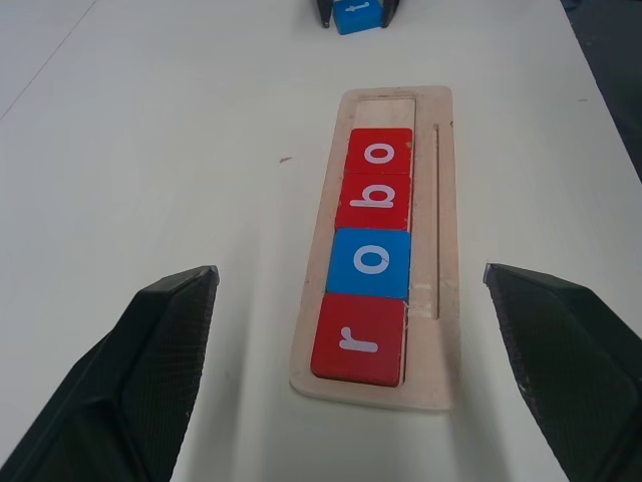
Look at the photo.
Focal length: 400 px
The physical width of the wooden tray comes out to 5cm.
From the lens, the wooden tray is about 15cm away.
